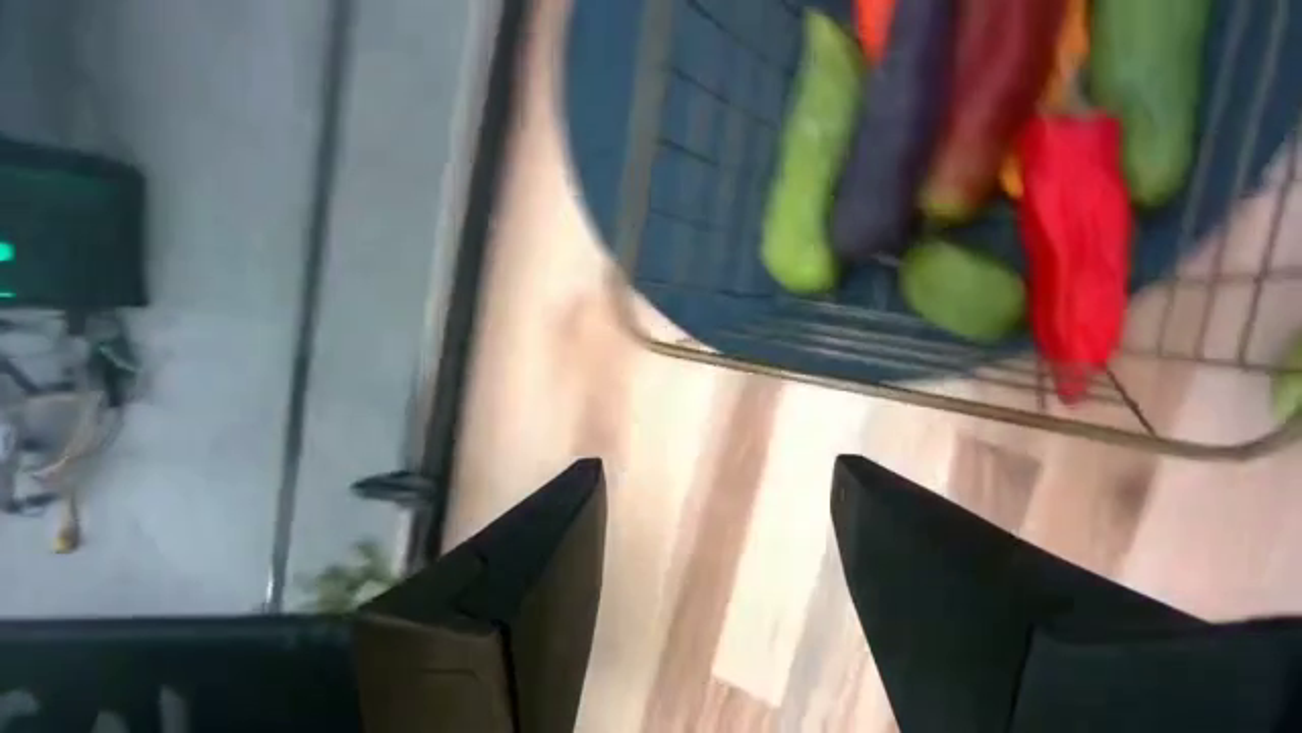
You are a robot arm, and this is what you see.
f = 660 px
Which side of the cucumber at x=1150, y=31, right or left in the image, would need padding to protect it from a sideways knock against the eggplant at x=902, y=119? -> Left.
Suppose a toss meant for the eggplant hit the cucumber instead. Did it go wide to the right or left of the target, as seen by the camera? -> Right.
Suppose the gripper picks items starting from the bottom of the frame and working up. Which of the cucumber or the red pepper at x=1079, y=224 does it pick first? -> The red pepper.
